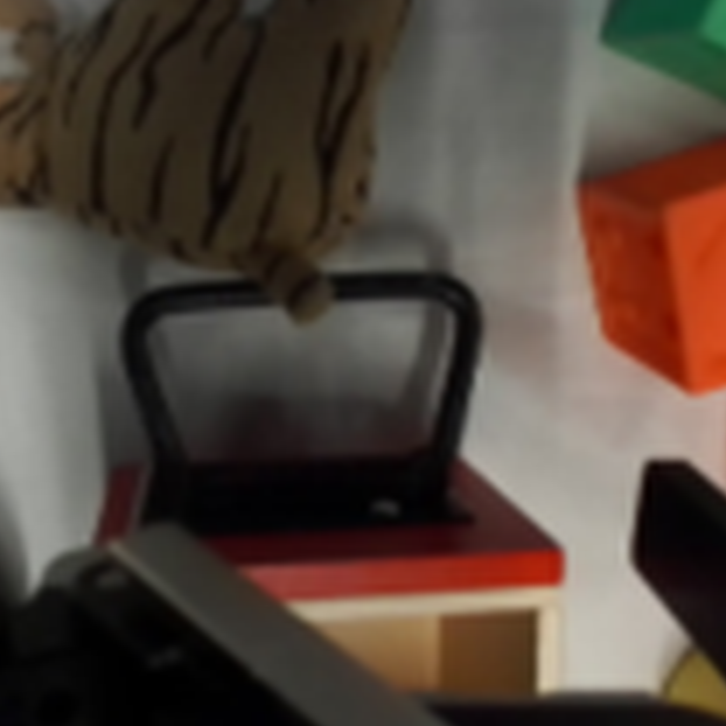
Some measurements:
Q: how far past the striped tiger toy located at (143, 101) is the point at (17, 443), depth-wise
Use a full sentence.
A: The depth of the point at (17, 443) exceeds that of the striped tiger toy located at (143, 101) by 3.0 inches.
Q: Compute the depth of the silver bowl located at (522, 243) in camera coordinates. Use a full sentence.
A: I can't see the silver bowl here.
